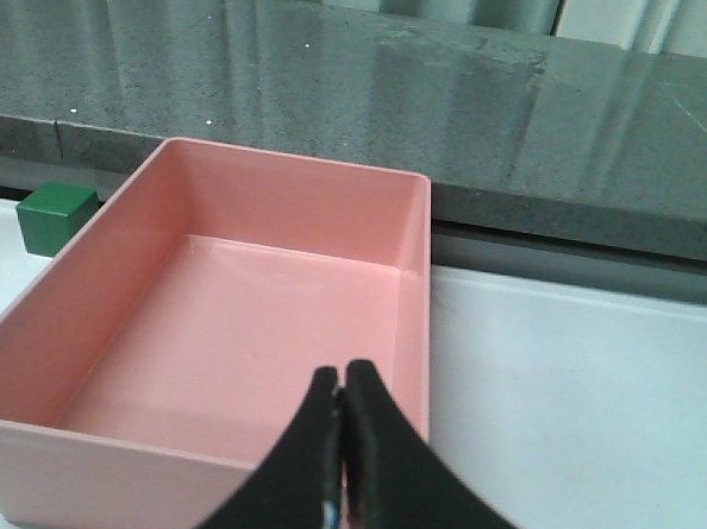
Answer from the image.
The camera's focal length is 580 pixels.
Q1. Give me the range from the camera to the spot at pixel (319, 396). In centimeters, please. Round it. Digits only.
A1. 10

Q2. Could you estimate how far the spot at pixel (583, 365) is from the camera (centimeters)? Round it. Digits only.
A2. 50

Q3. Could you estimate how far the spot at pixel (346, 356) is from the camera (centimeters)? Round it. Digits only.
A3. 47

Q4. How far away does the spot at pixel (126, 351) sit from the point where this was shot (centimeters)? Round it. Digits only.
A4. 44

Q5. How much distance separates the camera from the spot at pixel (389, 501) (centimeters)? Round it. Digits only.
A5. 7

